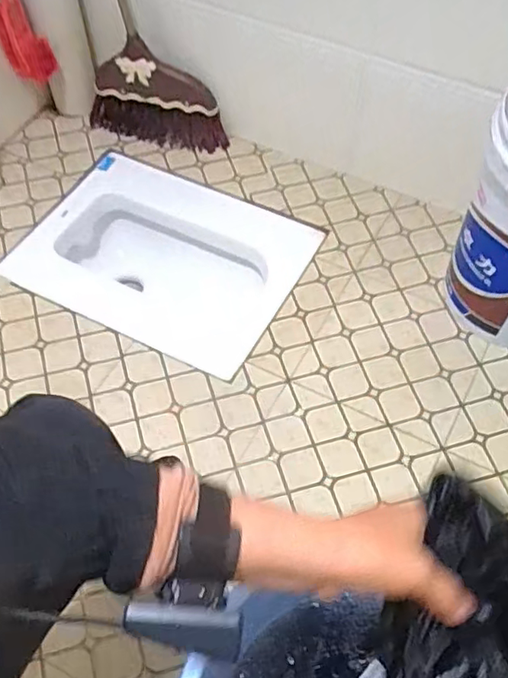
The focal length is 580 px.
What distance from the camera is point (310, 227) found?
131.9cm

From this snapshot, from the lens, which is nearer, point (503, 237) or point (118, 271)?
point (503, 237)

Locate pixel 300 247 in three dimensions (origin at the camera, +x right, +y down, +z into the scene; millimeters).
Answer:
(102, -184, 1311)

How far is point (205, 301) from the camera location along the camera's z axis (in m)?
1.43

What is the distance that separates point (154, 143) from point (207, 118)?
144 millimetres

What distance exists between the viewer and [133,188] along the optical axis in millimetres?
1419

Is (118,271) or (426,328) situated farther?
(118,271)

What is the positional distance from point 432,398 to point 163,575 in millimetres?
821

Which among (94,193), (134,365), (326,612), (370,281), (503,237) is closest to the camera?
(326,612)

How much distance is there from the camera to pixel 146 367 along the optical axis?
3.576 feet

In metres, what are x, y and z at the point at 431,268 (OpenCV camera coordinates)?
(0.364, -0.133, 1.226)

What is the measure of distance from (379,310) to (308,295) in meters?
0.14

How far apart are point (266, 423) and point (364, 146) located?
2.714 feet

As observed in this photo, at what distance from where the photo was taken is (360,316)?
117.1 cm

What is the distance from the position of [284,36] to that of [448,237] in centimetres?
53.2

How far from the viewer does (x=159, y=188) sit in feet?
4.70

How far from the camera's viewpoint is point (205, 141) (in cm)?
146.7

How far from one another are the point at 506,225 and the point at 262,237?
566 mm

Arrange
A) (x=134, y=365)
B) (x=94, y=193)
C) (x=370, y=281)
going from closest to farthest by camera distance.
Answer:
(x=134, y=365)
(x=370, y=281)
(x=94, y=193)

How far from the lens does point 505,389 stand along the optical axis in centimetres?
106.2

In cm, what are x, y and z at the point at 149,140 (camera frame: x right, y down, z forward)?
(-24.7, -45.6, 149.8)

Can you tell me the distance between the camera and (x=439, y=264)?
1.23 meters

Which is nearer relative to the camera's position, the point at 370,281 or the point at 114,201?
the point at 370,281
